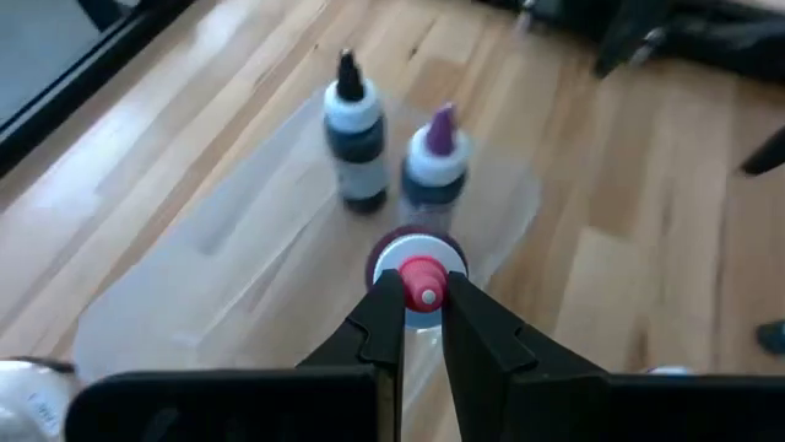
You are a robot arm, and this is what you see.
Input: Does `assert z(the bottle at x=352, y=104) <= z(the red nozzle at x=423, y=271)` pass, with z the distance along the camera's optical axis?
Output: No.
Input: If the photo is trimmed a little at a time from the bottom, which of the bottle at x=352, y=104 or the red nozzle gets cut off first?
Output: The red nozzle.
